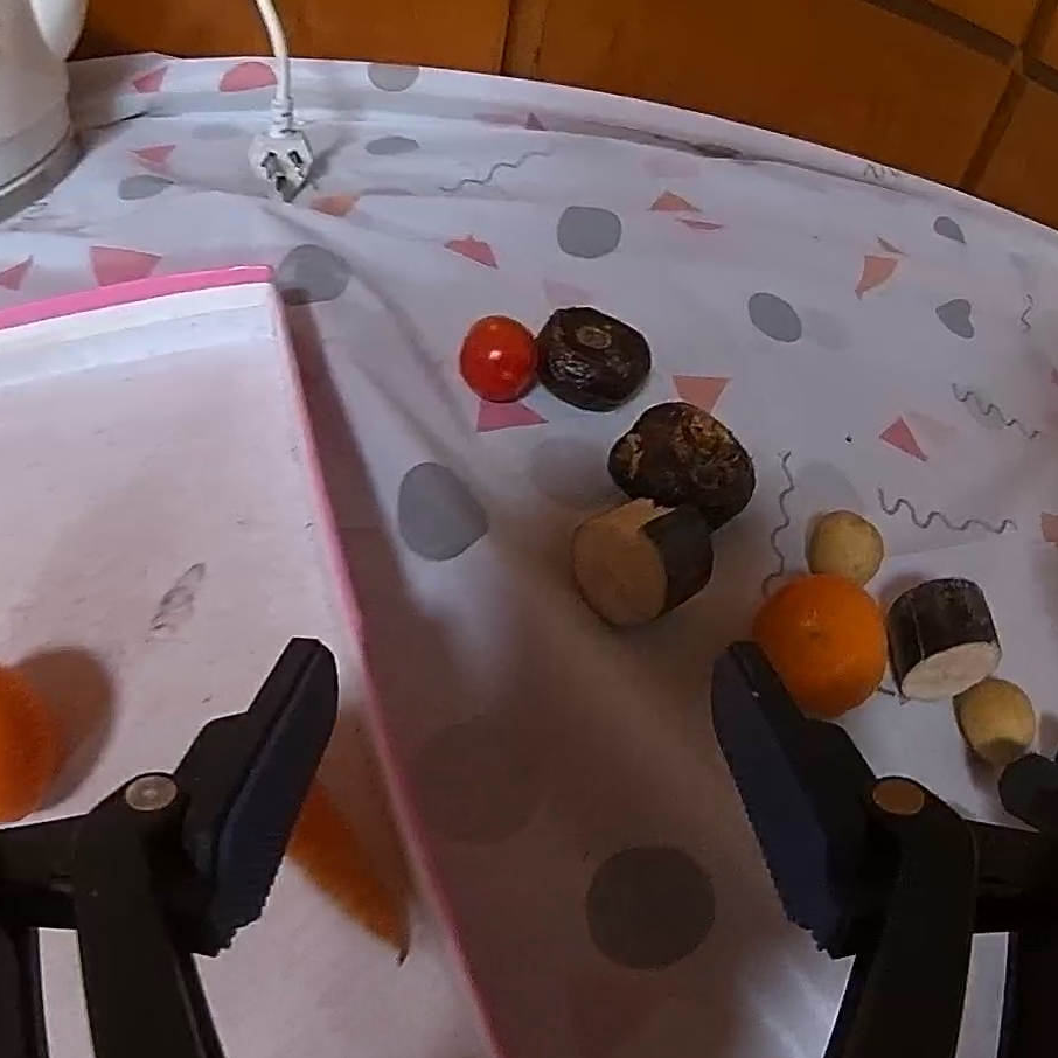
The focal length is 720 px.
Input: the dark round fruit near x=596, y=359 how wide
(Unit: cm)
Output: Best guess: 4.1 cm.
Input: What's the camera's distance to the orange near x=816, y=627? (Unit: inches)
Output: 6.9 in.
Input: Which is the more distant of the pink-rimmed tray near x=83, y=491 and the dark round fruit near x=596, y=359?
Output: Probably the dark round fruit.
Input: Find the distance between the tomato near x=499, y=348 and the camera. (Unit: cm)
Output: 24.1 cm, roughly.
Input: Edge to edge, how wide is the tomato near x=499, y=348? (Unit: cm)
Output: It measures about 2.6 cm.
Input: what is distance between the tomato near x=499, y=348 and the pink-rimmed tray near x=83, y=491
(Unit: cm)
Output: approx 14.5 cm
